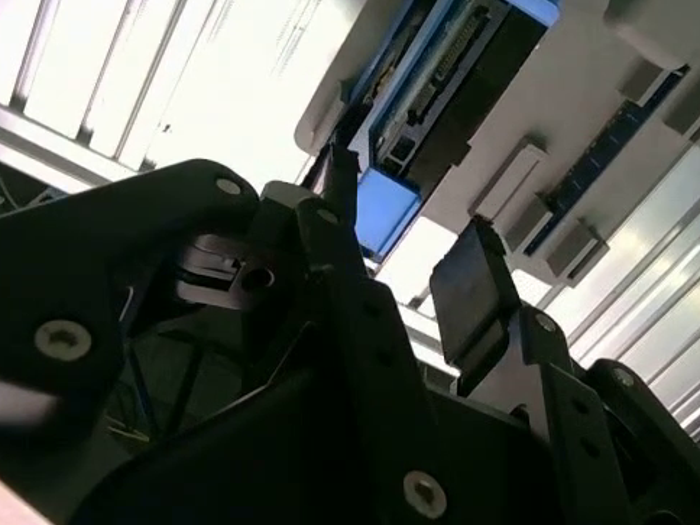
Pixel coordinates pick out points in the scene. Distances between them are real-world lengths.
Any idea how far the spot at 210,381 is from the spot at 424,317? 113 cm
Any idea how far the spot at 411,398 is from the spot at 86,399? 4 cm
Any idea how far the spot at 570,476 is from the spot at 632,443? 4 cm
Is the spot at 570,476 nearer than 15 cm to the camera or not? yes
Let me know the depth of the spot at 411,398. 8 cm
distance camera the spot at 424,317 42 cm
